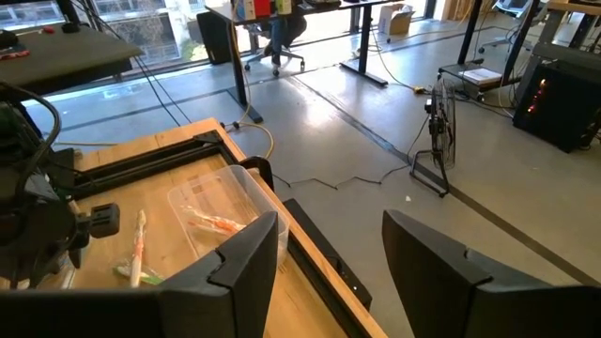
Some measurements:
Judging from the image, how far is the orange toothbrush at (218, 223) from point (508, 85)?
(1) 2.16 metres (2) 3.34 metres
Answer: 2
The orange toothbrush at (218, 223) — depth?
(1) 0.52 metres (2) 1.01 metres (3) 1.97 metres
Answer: 1
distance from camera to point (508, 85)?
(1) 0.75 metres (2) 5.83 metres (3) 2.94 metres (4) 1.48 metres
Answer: 3
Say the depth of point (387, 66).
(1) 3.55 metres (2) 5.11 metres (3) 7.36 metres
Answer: 1
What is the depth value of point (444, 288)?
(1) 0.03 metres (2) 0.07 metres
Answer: 2
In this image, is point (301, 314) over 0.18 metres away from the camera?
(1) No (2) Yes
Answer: 2
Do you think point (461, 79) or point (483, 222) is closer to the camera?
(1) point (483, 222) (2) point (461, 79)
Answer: 1
